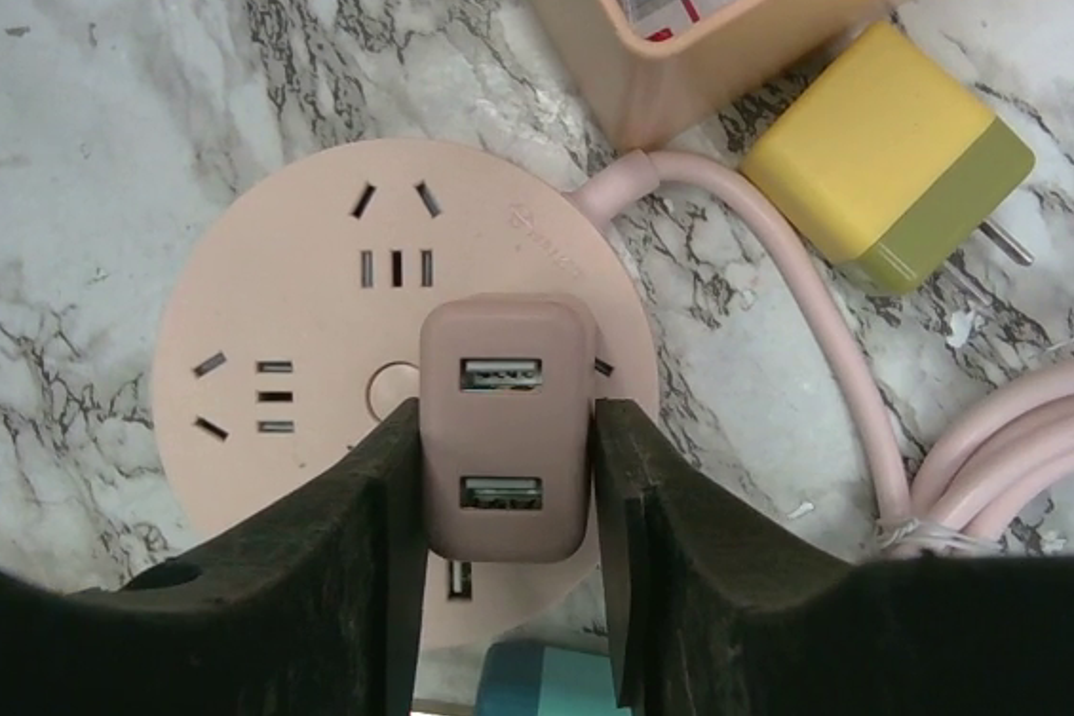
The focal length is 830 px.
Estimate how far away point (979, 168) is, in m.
0.166
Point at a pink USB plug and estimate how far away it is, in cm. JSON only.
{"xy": [506, 344], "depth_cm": 12.7}
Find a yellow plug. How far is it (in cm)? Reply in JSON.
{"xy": [888, 162], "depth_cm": 16.7}
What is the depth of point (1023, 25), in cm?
19.0
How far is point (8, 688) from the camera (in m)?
0.037
